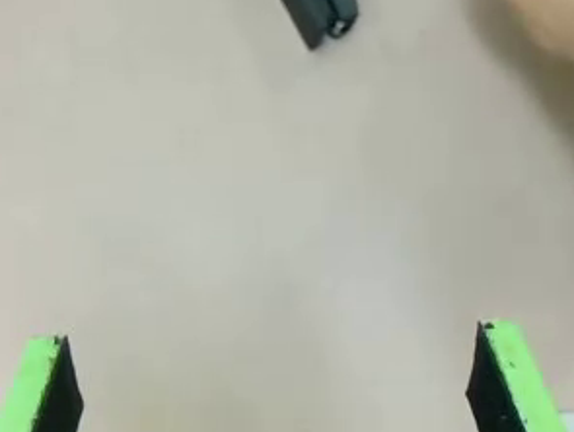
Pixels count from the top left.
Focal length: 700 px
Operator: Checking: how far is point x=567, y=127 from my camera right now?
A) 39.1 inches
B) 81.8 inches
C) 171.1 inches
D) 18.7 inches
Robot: D
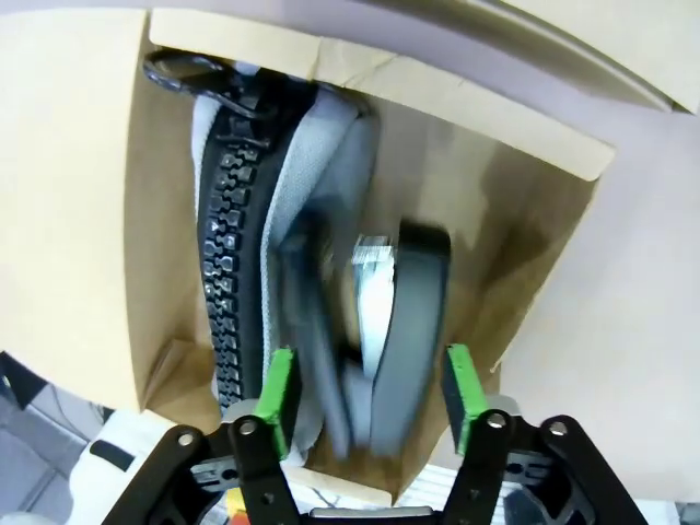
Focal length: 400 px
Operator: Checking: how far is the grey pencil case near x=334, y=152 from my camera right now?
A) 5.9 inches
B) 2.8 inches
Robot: A
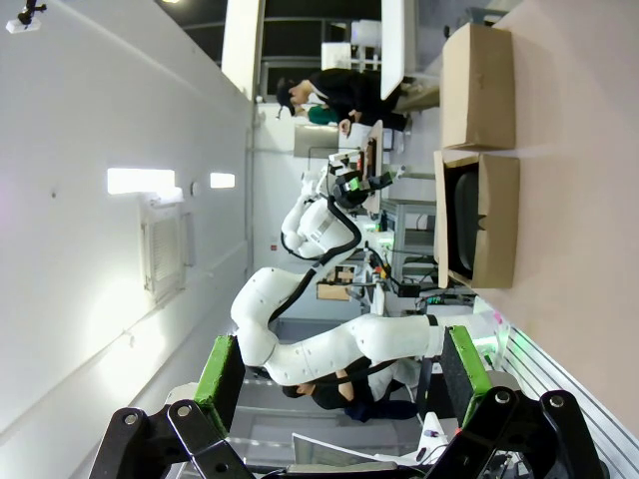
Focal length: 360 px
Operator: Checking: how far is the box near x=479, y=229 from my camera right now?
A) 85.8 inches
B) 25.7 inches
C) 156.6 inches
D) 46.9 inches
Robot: B
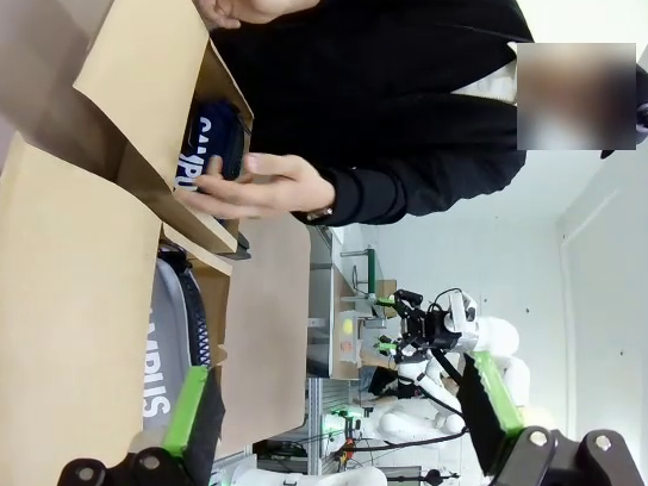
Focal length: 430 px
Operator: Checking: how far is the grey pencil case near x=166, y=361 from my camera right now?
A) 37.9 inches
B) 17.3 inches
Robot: B
